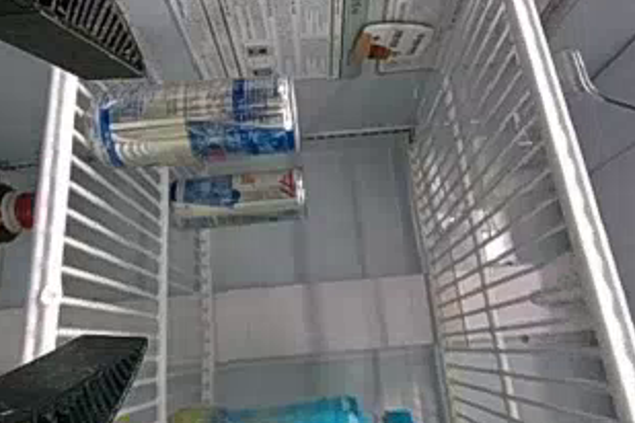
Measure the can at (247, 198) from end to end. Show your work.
True span: about 12.3 cm
Opposite edges: (173, 205), (302, 193)
Apparent span = sqrt((302 - 173)^2 + (205 - 193)^2) = 130 px
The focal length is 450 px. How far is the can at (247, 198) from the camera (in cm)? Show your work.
Distance = focal length * true span / apparent span = 450 * 12.3 / 130 = 42.6 cm
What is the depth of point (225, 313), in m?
0.548
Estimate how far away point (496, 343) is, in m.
0.369
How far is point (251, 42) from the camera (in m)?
0.408
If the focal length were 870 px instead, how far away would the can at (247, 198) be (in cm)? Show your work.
Distance = focal length * true span / apparent span = 870 * 12.3 / 130 = 82.3 cm
